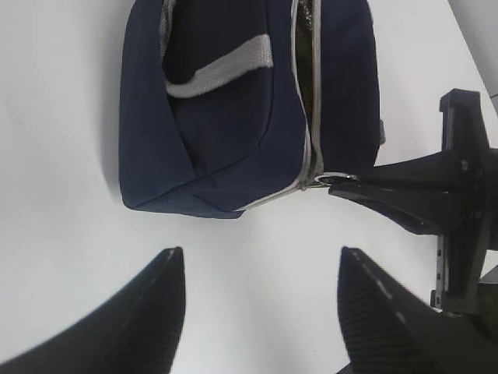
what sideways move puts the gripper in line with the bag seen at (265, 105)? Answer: Approximately 6 mm right.
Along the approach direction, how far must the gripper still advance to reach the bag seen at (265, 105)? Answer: Roughly 120 mm.
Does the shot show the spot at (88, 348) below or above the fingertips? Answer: In the shot, the spot at (88, 348) is below the fingertips.
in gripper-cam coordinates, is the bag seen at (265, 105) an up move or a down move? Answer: Nudge it up.
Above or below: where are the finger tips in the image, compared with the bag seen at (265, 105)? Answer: In the image, the finger tips are below the bag seen at (265, 105).
